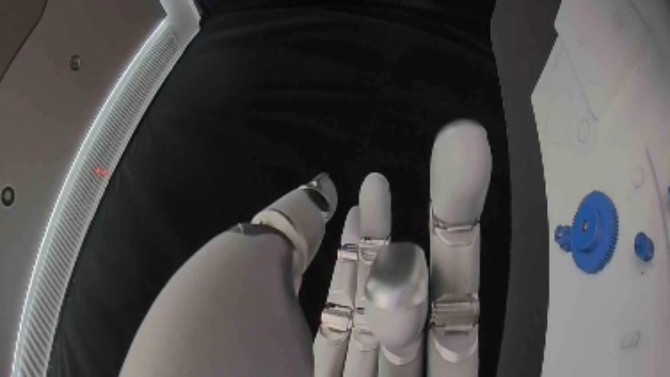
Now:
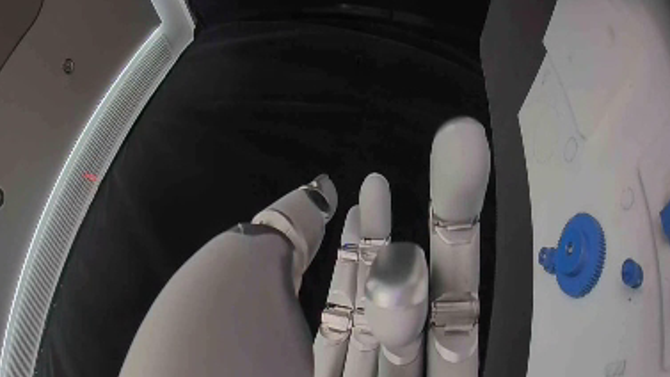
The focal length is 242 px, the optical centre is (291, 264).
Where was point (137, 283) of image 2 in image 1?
[150, 274]
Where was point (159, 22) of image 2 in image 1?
[164, 14]
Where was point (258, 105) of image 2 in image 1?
[267, 93]
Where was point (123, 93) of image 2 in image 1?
[130, 87]
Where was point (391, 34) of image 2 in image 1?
[400, 19]
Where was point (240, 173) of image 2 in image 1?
[251, 161]
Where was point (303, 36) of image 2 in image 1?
[310, 23]
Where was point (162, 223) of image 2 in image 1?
[174, 213]
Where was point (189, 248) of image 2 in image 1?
[201, 236]
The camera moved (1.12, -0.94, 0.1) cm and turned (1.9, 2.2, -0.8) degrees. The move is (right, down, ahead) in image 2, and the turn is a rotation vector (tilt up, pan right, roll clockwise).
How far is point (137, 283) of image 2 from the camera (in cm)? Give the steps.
In image 1: (150, 274)
Lens distortion: too large to triangulate
Depth ≈ 78.4 cm
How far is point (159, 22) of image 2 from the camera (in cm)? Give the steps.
In image 1: (164, 14)
Lens distortion: too large to triangulate
Depth ≈ 113.6 cm
